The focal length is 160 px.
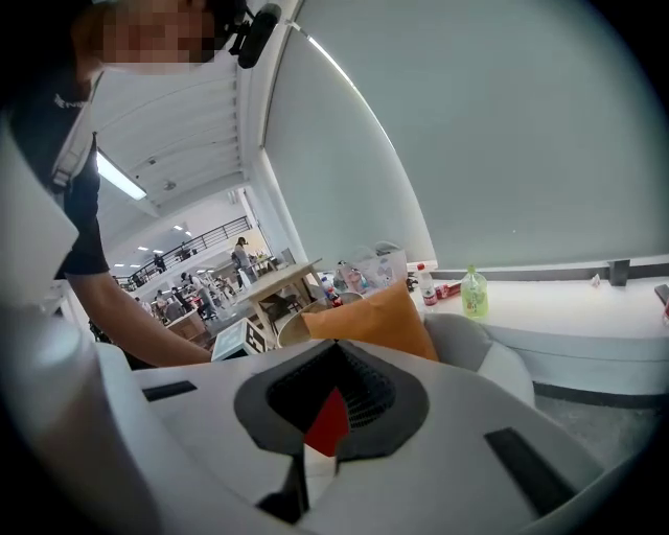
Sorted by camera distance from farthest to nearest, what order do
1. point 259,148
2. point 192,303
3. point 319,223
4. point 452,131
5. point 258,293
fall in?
point 192,303, point 259,148, point 319,223, point 258,293, point 452,131

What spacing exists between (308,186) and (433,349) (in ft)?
5.17

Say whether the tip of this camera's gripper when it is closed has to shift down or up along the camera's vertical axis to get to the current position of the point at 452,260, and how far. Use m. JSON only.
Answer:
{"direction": "up", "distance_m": 0.057}

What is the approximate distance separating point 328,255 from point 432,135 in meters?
1.47

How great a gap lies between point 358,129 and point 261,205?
253.6 centimetres

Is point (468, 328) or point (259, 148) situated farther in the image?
point (259, 148)

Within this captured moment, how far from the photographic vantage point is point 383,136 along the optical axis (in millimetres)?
686

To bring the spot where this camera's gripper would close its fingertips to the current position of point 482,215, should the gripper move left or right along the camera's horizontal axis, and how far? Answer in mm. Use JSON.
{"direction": "right", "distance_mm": 562}

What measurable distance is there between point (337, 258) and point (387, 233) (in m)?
0.76

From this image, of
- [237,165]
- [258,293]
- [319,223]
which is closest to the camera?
[258,293]

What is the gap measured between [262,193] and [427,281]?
2.57 meters

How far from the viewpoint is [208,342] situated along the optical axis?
2.26 meters

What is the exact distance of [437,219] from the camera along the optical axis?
2.082 feet

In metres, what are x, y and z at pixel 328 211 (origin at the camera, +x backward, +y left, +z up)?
(-1.413, 0.068, 0.456)

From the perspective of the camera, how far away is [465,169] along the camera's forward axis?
44.3 centimetres

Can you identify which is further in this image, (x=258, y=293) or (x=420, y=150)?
(x=258, y=293)

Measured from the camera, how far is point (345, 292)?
54.49 inches

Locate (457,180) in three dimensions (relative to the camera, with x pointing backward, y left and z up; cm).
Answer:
(-48.8, -46.7, 31.4)

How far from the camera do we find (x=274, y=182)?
206.6 centimetres

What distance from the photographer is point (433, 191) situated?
1.941ft

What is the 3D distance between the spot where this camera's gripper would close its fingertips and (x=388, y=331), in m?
0.41

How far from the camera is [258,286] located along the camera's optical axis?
1437 mm

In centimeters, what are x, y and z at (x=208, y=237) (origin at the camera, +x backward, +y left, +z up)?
(-469.5, 448.1, 83.7)

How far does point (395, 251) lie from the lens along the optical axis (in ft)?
3.31

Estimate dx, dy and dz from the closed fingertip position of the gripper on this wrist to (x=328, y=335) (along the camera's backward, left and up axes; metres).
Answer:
(-0.370, 0.017, -0.183)

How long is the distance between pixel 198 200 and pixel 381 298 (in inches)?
142.43

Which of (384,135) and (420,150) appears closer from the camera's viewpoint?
(420,150)
